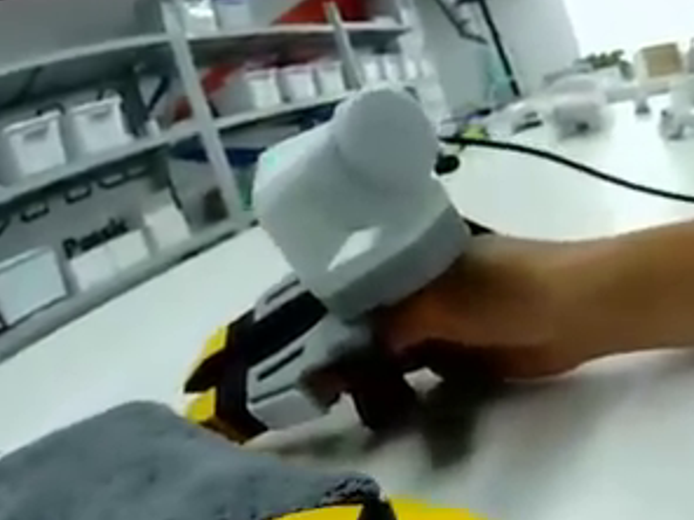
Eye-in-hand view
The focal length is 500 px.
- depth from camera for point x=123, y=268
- Approximately 2580 mm
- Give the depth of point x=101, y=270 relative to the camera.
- Approximately 2466 mm
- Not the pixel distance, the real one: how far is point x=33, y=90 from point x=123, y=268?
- Approximately 1197 mm
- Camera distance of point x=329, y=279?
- Approximately 198 mm
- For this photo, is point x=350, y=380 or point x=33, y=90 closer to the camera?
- Point x=350, y=380
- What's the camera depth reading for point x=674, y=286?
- Approximately 183 mm
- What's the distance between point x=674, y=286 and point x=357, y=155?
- Approximately 147 mm
